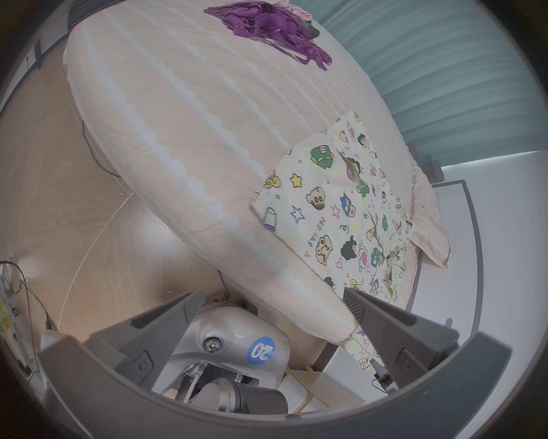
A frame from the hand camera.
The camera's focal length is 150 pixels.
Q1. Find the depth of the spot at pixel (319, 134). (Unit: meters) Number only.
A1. 0.239

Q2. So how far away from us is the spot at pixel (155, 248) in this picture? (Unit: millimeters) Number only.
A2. 440

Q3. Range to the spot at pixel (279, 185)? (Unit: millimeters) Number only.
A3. 203

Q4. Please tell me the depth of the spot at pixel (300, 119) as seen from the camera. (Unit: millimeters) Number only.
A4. 245

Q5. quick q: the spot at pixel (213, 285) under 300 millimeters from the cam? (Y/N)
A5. N

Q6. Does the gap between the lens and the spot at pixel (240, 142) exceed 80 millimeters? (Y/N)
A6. Y

